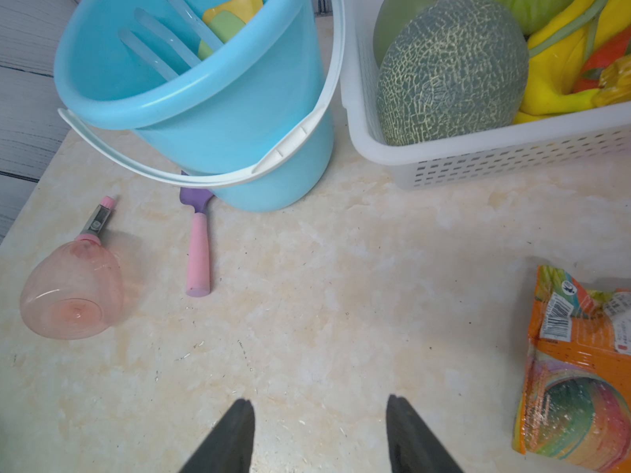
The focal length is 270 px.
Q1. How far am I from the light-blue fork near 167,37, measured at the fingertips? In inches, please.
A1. 12.8 inches

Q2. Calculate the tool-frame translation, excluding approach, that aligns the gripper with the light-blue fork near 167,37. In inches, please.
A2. 5.9 inches to the left, 5.7 inches up

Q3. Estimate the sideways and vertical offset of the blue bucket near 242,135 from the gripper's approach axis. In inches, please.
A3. 2.3 inches to the left, 2.8 inches up

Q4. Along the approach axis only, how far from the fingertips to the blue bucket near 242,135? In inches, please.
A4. 5.8 inches

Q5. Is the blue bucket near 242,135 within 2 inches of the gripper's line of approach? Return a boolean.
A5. false

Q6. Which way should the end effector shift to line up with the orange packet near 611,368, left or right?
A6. right

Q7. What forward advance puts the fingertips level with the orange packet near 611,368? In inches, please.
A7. 2.5 inches

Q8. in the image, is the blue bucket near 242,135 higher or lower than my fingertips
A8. higher

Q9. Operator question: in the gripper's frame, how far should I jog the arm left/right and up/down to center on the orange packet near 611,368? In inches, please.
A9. 7.5 inches to the right, 2.1 inches down

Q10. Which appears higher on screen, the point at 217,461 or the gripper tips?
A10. the gripper tips

